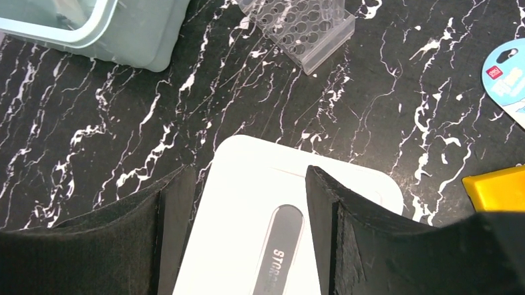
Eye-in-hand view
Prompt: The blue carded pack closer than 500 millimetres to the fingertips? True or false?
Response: True

